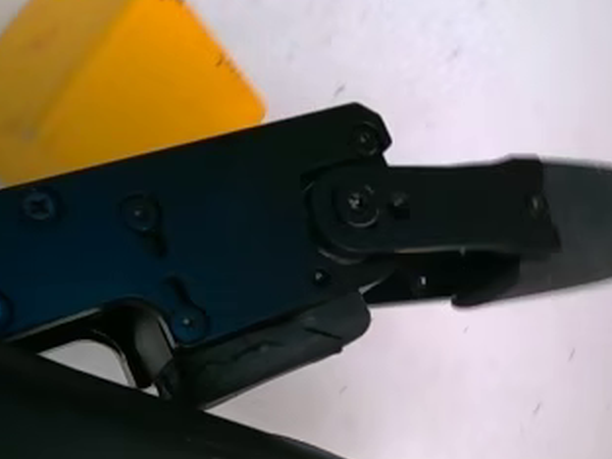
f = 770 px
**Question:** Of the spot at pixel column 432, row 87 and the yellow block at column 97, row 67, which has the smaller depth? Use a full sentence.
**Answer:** Comparing the spot at pixel column 432, row 87 with the yellow block at column 97, row 67, the nearer to the camera is the yellow block at column 97, row 67.

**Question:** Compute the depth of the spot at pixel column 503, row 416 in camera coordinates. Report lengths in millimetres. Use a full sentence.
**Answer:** In this image, the depth of the spot at pixel column 503, row 416 is roughly 445 millimetres.

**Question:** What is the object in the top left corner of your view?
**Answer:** A yellow-orange block

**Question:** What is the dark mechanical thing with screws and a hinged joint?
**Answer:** A robot gripper

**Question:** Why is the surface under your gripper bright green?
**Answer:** It isn't green; it's whitish.

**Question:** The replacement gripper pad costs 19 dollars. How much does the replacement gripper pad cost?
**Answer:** 19 dollars

